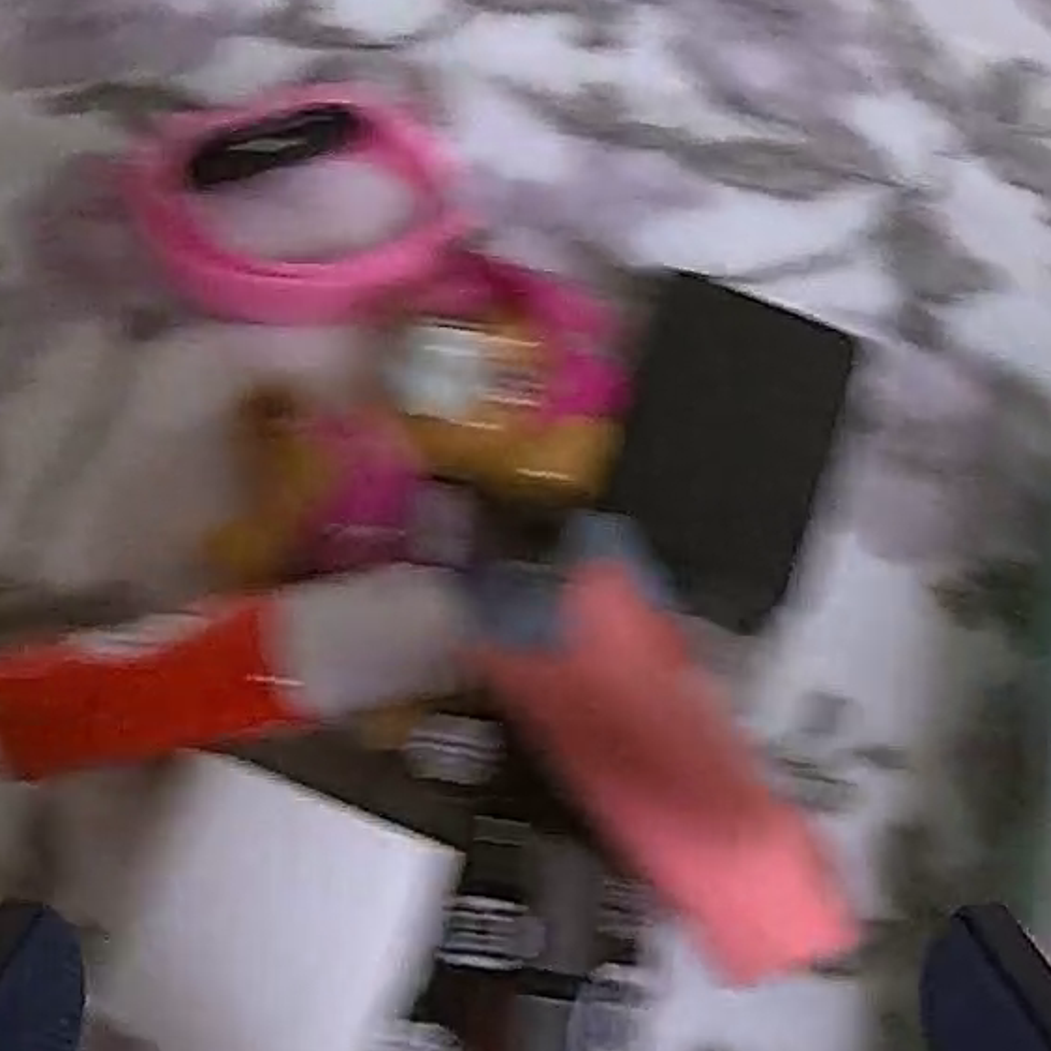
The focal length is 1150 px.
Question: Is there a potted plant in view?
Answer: No, none in view.

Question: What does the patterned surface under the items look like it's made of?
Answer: It looks like soft fabric, maybe a sheet or cloth.

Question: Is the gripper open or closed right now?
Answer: Open, jaws far apart.

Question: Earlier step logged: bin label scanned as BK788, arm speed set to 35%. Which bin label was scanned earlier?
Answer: The scanned bin label was BK788.

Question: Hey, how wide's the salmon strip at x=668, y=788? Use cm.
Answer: 2.4 centimeters.

